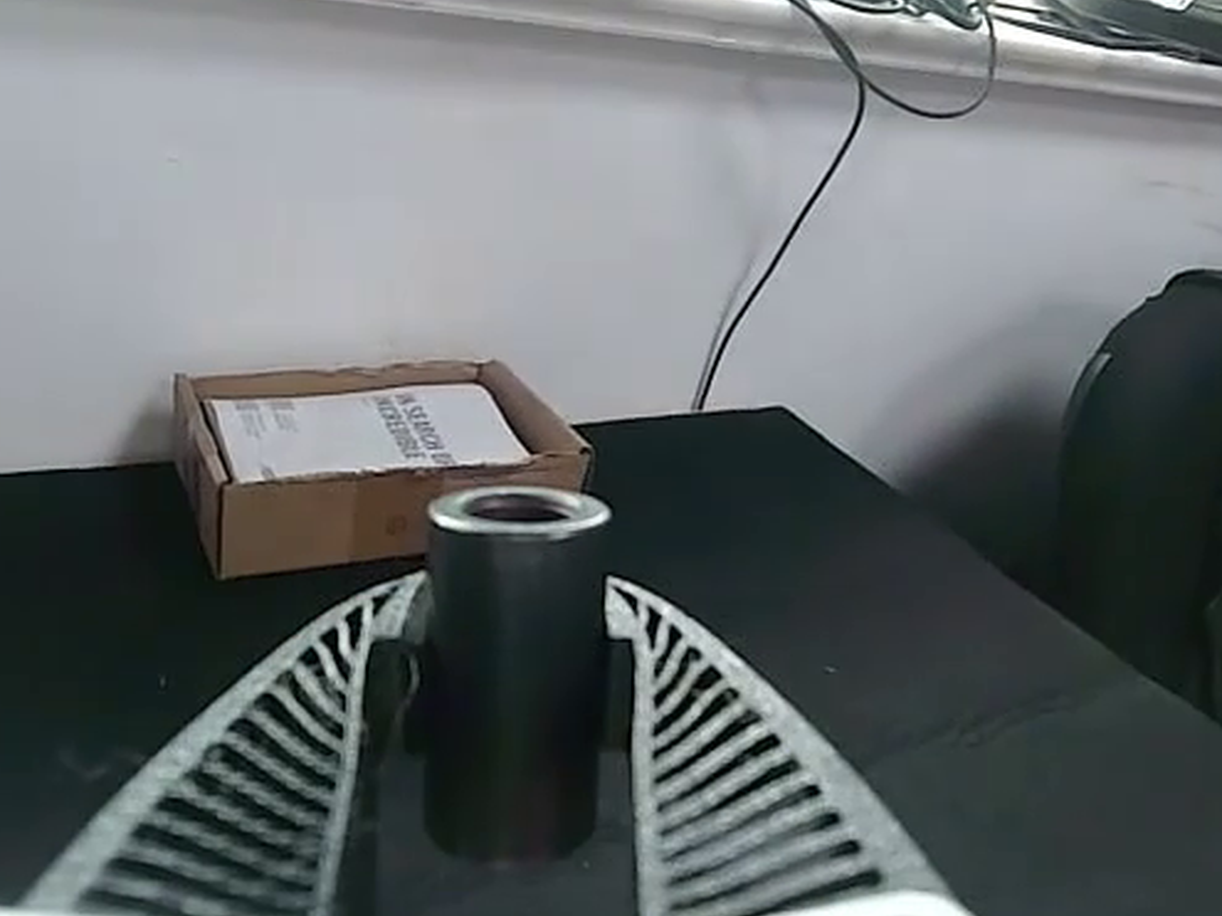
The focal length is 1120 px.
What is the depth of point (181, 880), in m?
0.087
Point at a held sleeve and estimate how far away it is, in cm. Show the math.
Position in the image: (517, 697)
Edges: (417, 665), (609, 683)
Size in pixels = sqrt((609 - 417)**2 + (683 - 665)**2) = 193 px
Real size ~ 2.2 cm
Depth = focal length * real size / size in pixels = 1120 * 2.2 / 193 = 12.8 cm
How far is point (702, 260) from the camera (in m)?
0.729
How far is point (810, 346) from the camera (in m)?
0.814
